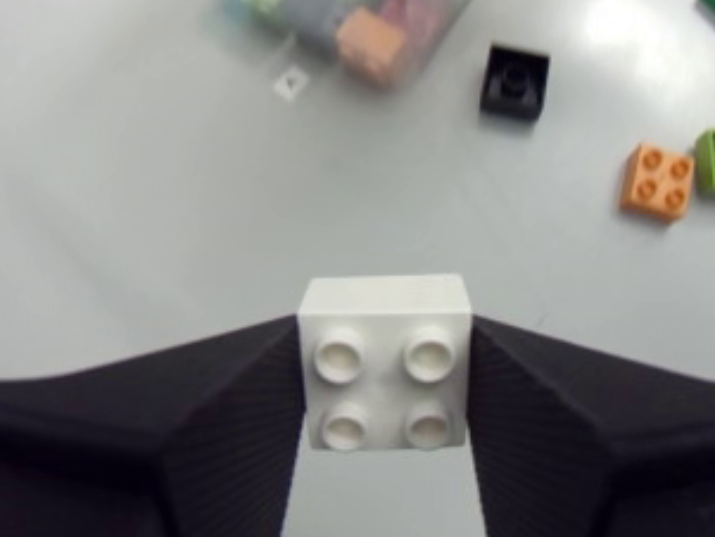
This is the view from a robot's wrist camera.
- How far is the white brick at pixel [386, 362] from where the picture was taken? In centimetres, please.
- Approx. 10.7 cm
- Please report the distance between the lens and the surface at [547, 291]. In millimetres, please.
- Approx. 253 mm
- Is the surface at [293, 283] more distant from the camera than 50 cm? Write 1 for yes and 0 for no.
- 0
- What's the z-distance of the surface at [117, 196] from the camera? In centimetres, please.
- Approx. 29.9 cm
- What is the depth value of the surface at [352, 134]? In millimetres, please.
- Approx. 279 mm
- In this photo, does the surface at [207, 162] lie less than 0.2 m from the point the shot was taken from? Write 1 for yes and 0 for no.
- 0
